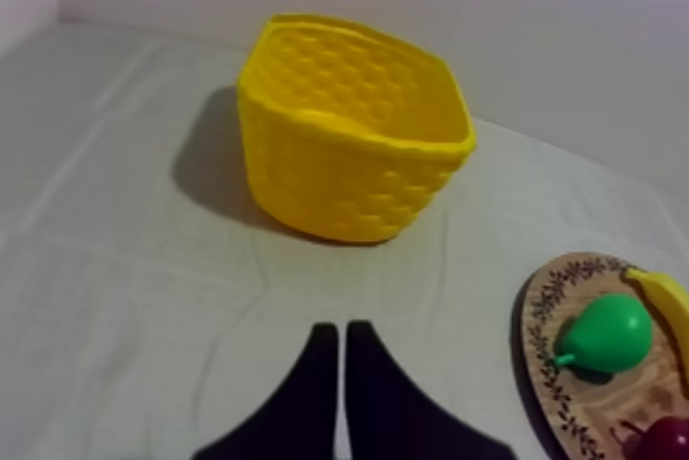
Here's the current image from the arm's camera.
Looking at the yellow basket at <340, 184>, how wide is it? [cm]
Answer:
17.6 centimeters
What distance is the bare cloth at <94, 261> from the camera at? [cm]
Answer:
35.4 centimeters
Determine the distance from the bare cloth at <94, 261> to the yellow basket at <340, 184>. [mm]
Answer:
197 millimeters
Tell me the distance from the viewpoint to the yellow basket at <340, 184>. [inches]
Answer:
14.8 inches
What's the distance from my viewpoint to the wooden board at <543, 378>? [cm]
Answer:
36.4 centimeters
